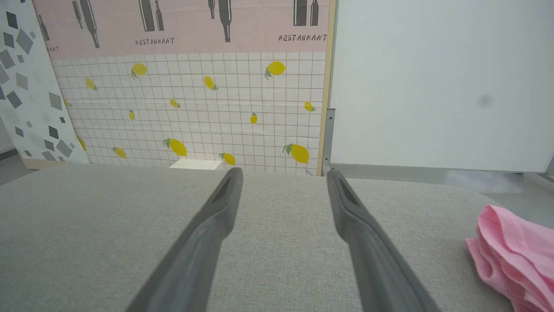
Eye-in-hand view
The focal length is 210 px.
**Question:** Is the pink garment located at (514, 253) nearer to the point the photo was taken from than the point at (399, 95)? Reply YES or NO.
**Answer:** YES.

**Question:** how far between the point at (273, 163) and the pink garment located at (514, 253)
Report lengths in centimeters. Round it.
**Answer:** 82

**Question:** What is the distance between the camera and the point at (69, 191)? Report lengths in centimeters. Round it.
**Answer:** 40

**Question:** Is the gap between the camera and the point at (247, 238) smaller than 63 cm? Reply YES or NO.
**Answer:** YES.

